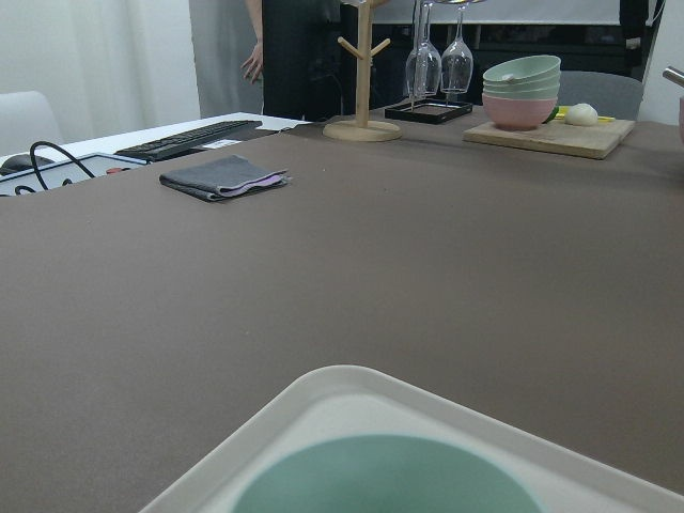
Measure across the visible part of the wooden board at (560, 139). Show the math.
Real size: about 26.3 cm
Edges: (470, 141), (622, 139)
Size in pixels = sqrt((622 - 470)^2 + (141 - 139)^2) = 152 px
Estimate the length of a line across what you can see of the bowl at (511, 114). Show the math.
Real size: about 10.9 cm
Edges: (486, 111), (549, 114)
Size in pixels = sqrt((549 - 486)^2 + (114 - 111)^2) = 63 px
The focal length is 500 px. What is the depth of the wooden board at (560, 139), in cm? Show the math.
Depth = focal length * real size / size in pixels = 500 * 26.3 / 152 = 86.5 cm
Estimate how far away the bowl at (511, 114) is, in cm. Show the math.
Depth = focal length * real size / size in pixels = 500 * 10.9 / 63 = 86.5 cm
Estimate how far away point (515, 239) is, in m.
0.487
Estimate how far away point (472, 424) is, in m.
0.250
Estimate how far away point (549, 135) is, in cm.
87.6
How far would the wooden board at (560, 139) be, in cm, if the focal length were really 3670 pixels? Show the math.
Depth = focal length * real size / size in pixels = 3670 * 26.3 / 152 = 635.0 cm
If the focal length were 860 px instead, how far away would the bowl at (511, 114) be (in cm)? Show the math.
Depth = focal length * real size / size in pixels = 860 * 10.9 / 63 = 148.8 cm
